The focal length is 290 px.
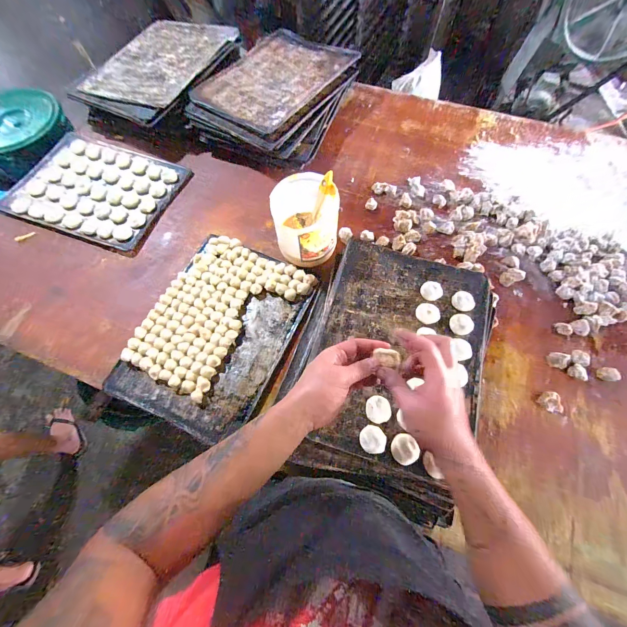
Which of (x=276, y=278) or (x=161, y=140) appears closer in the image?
(x=276, y=278)

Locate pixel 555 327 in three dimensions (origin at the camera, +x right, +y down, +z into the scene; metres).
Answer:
(0.542, 0.032, 0.650)

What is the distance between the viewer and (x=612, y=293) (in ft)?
2.215

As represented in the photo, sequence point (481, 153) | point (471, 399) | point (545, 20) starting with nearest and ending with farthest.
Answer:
point (471, 399)
point (481, 153)
point (545, 20)

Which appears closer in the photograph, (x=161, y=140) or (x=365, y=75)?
(x=161, y=140)

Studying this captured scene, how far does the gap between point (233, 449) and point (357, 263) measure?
46.3cm

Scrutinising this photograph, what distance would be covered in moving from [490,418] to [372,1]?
236.9cm

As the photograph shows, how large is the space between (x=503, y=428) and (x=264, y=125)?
93.7 centimetres

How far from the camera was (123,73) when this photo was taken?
923 mm

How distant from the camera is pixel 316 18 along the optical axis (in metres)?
1.827

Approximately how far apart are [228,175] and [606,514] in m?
1.155

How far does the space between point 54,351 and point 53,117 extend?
1349 millimetres

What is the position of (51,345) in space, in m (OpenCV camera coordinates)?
(-0.588, 0.072, 0.652)

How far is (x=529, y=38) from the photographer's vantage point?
1.441 m

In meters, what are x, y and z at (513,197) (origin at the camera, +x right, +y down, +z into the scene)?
(0.555, -0.323, 0.807)

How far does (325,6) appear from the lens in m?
1.781

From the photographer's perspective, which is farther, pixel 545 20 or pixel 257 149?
pixel 545 20

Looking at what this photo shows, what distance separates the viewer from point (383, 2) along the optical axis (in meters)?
1.723

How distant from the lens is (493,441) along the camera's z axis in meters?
0.580

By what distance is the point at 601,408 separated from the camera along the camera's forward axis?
1.940ft

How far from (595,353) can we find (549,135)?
71.2 cm

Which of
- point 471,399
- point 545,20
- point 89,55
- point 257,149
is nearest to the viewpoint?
point 471,399

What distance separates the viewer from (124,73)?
92.4 cm
